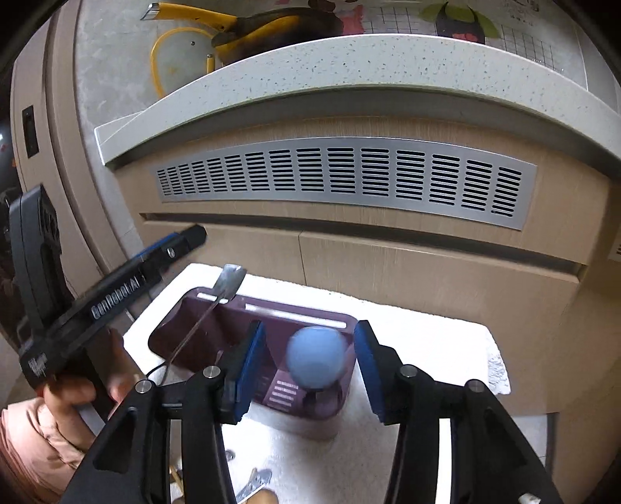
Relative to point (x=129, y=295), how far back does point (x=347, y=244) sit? Around 20.7 cm deeper.
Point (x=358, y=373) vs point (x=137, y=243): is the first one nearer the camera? Yes
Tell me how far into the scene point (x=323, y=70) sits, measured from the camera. I'd estimate 16.8 cm.
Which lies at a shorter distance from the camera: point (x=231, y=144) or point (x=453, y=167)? Point (x=453, y=167) is in front.
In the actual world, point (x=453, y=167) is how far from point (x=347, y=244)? approx 16.7 cm
